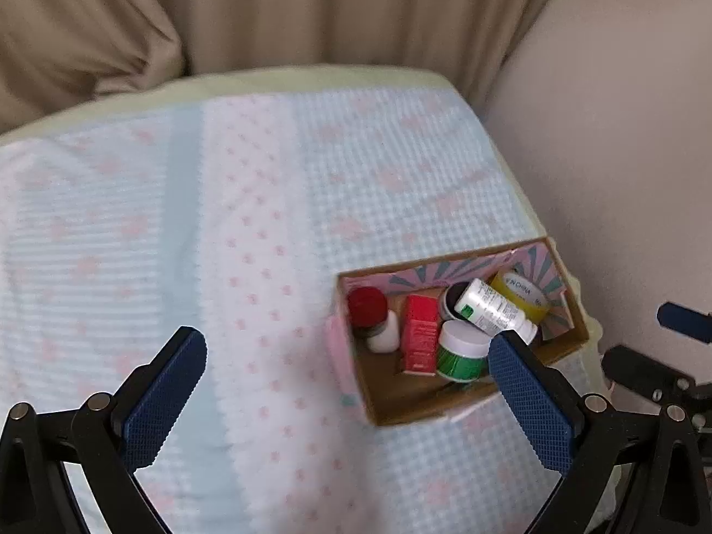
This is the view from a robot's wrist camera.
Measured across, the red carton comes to 46 millimeters.
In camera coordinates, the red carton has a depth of 392 millimeters.
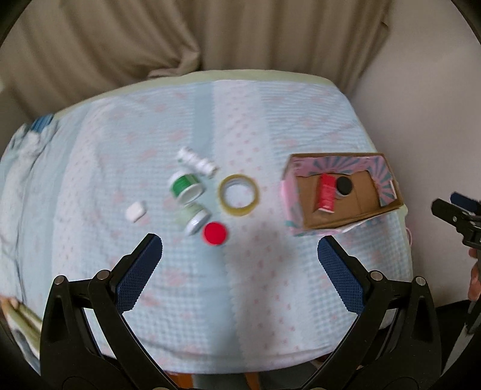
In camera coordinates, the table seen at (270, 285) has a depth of 368 millimeters.
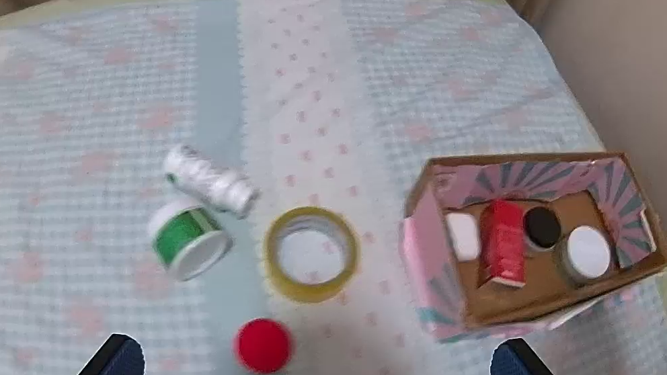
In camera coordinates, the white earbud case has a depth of 453 millimeters.
